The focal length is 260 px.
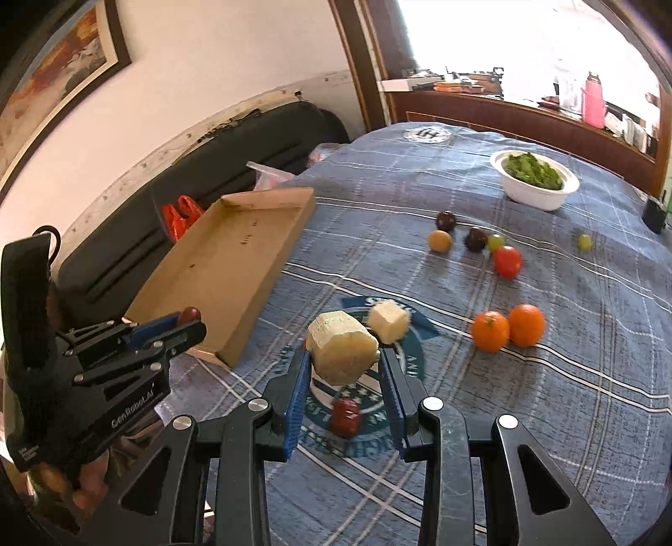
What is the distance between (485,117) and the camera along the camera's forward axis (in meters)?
0.650

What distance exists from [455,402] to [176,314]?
232mm

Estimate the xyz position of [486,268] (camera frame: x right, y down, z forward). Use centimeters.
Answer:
(15.8, -2.2, 25.2)

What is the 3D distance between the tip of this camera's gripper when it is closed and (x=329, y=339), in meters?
0.022

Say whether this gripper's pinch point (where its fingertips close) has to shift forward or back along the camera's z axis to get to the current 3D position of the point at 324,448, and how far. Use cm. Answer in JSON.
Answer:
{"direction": "forward", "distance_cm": 4.4}

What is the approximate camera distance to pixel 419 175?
41.9 cm

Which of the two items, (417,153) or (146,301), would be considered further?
(417,153)

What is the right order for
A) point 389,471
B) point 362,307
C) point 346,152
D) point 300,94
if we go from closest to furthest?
point 389,471 → point 362,307 → point 346,152 → point 300,94

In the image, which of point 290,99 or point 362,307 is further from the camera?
point 290,99

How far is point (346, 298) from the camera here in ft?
0.897

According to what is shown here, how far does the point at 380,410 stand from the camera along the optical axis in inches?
7.34

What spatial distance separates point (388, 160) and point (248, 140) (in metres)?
0.916

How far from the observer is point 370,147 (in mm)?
563

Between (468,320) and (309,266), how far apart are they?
197 millimetres

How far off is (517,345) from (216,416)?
28.1cm

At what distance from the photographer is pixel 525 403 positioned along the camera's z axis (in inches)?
5.98

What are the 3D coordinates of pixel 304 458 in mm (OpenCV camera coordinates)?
(-30, 132, 169)

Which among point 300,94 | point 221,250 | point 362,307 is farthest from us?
point 300,94

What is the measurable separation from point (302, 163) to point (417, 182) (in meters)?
1.007

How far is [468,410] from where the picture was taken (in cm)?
16.6

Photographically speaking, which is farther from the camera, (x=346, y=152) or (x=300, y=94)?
(x=300, y=94)

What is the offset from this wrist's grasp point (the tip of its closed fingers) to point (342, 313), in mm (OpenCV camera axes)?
(-1, -24, 1)

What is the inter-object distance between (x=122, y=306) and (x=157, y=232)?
1.438 ft

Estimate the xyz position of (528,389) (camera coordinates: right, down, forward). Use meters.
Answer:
(0.150, 0.081, 0.159)

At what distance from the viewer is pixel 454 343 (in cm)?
20.9

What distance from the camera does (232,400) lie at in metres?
0.212

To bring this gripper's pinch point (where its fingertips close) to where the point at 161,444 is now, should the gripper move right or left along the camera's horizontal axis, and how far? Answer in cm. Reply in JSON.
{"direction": "left", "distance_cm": 5.4}
